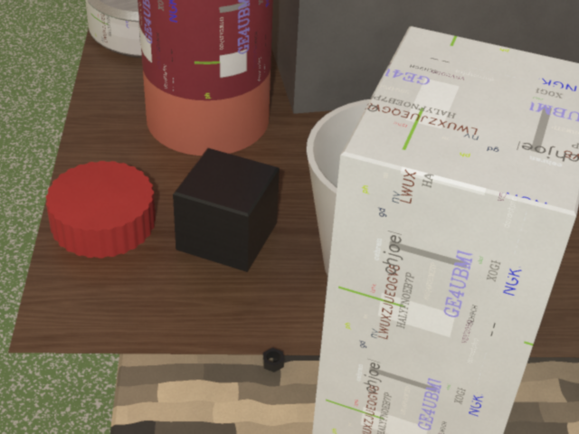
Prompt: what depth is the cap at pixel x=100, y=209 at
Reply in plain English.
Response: The cap at pixel x=100, y=209 sits about 0.491 m away.

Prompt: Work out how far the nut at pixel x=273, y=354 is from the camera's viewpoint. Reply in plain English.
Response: Maybe 0.446 m.

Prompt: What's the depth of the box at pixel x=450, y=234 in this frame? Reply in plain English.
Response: 0.269 m or so.

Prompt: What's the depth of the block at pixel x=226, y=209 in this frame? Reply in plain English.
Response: Depth: 0.464 m.

